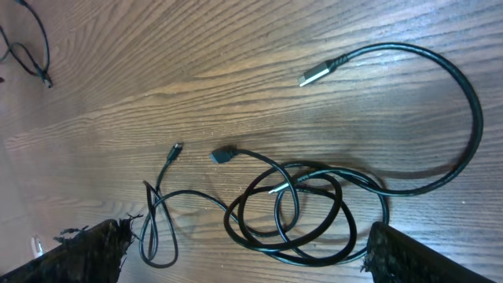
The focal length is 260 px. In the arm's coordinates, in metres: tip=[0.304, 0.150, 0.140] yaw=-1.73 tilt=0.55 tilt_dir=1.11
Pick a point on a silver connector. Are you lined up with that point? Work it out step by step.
Silver connector: pixel (320, 71)
Going straight down, the gripper lands at: (338, 140)
Offset right in the image ≈ -0.018 m
Offset up in the image ≈ 0.058 m
Image right, in the arm's axes = (cos(yaw), sin(yaw)) = (cos(-1.73), sin(-1.73)) = (-0.159, -0.987)
Image up, in the arm's axes = (-sin(yaw), cos(yaw)) = (0.987, -0.159)
Move = offset right × image right + offset up × image up = -0.018 × (-0.159, -0.987) + 0.058 × (0.987, -0.159) = (0.060, 0.009) m
Target = tip + move = (0.304, 0.150) + (0.060, 0.009) = (0.364, 0.159) m
Length of the move = √(0.060² + 0.009²) = 0.061 m
Lined up (within 0.02 m)? 0.061 ≥ 0.02, so no
